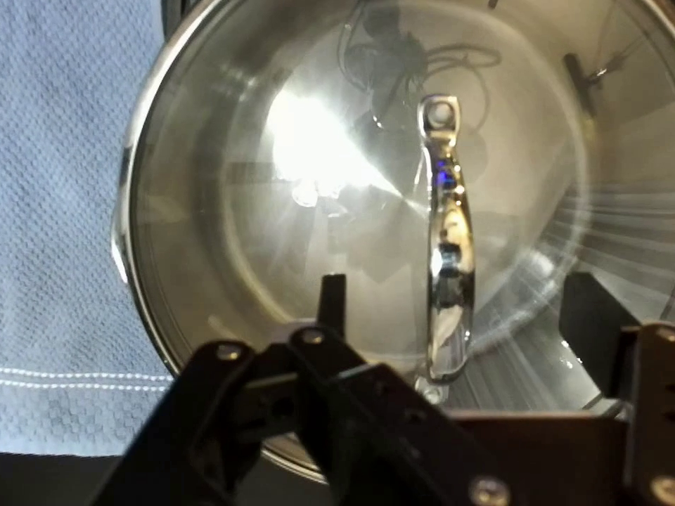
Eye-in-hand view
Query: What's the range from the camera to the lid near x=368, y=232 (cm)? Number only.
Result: 32.8
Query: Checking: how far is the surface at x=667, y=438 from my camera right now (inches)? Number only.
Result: 3.0
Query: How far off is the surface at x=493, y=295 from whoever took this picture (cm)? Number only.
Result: 33.0
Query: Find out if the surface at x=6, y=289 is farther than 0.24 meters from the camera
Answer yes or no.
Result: yes
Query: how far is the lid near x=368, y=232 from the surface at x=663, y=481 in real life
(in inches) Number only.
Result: 10.4
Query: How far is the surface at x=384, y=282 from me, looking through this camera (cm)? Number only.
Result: 33.5
